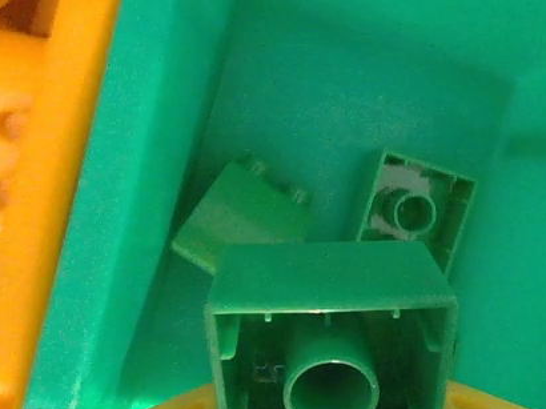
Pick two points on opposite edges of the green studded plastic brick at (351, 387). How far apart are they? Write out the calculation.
Physical size ≈ 3.1 cm
Edges: (216, 387), (444, 387)
Size in pixels = 444 - 216 = 228 px
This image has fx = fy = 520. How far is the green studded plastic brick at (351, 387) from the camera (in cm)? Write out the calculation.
Depth = focal length × physical size / size in pixels = 520 × 3.1 / 228 = 7.1 cm
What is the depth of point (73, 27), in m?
0.094
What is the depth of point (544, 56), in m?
0.147
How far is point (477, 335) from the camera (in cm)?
16.1
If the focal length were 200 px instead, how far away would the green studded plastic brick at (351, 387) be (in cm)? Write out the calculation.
Depth = focal length × physical size / size in pixels = 200 × 3.1 / 228 = 2.7 cm
